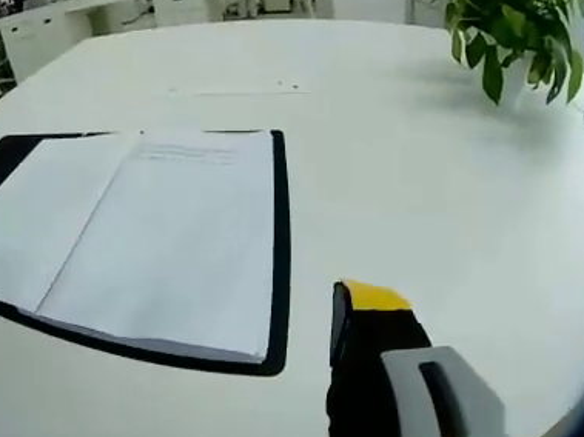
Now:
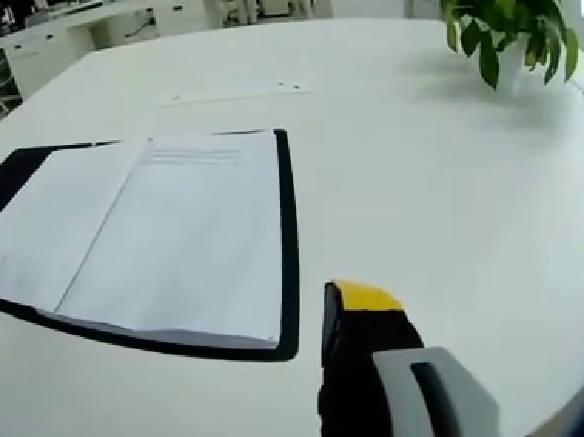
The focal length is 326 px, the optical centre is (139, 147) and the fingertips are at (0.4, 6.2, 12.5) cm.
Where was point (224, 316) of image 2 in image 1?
[212, 325]
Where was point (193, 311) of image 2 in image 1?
[180, 317]
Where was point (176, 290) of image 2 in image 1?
[163, 292]
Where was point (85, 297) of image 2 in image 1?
[68, 297]
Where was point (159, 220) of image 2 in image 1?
[148, 220]
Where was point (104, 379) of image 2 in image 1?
[86, 385]
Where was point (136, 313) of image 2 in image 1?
[120, 317]
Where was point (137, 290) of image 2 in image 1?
[123, 291]
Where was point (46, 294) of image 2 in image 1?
[28, 292]
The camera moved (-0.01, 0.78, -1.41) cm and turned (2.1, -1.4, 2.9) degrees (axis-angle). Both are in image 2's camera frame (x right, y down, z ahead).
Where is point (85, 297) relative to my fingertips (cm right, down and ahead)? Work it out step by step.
Same point in image 1: (68, 297)
Lens distortion: too large to triangulate
Depth ~ 26.5 cm
Right of the camera ~ -4.7 cm
Down from the camera ~ 13.4 cm
From the fingertips = (right, down, depth) - fingertips = (-4.7, 13.4, 26.5) - (0.4, 6.2, 12.5) = (-5.1, 7.2, 14.0) cm
Would the fingertips close on that exact spot? no
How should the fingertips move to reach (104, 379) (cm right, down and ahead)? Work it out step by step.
Same point in image 1: (86, 385)
Lens distortion: too large to triangulate
Depth ~ 20.1 cm
Right of the camera ~ -2.7 cm
Down from the camera ~ 17.7 cm
From the fingertips = (right, down, depth) - fingertips = (-2.7, 17.7, 20.1) - (0.4, 6.2, 12.5) = (-3.1, 11.5, 7.6) cm
Would the fingertips close on that exact spot? no
